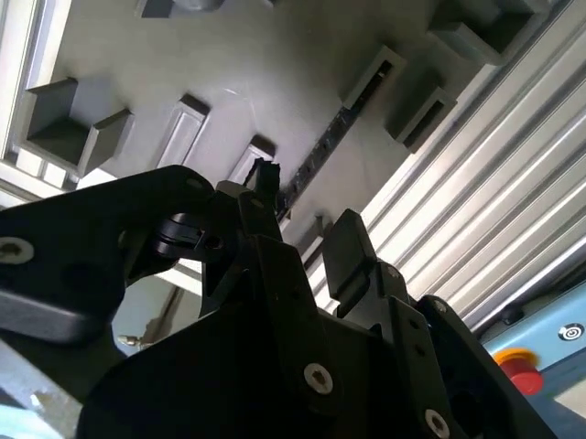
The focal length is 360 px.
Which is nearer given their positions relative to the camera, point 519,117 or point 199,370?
point 199,370

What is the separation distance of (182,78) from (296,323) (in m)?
0.181

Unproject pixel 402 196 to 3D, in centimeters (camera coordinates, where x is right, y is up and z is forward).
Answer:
(7.7, 1.6, 25.1)

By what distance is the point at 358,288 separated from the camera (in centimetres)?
12.0

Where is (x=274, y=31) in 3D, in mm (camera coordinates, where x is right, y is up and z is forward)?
(-10, 102, 195)

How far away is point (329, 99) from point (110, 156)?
141 millimetres

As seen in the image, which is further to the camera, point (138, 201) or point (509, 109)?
point (509, 109)

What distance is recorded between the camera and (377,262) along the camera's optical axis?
12.3cm

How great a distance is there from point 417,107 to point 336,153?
0.180ft

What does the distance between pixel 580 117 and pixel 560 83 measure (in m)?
0.027

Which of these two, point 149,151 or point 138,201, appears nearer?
point 138,201

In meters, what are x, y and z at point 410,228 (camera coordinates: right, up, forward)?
(0.087, -0.007, 0.264)

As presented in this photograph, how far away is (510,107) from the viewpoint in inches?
8.66

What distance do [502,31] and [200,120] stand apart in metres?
0.164

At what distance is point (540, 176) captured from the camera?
0.242m

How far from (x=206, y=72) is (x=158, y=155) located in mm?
59

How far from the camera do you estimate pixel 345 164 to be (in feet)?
0.761

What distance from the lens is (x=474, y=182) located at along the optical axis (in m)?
0.245

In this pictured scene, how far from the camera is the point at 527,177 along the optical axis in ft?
0.794

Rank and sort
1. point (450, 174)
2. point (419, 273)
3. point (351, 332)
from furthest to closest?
1. point (419, 273)
2. point (450, 174)
3. point (351, 332)

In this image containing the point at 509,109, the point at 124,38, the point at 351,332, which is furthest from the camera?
the point at 509,109

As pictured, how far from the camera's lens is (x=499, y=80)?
0.213 meters

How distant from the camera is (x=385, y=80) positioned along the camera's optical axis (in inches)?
7.37
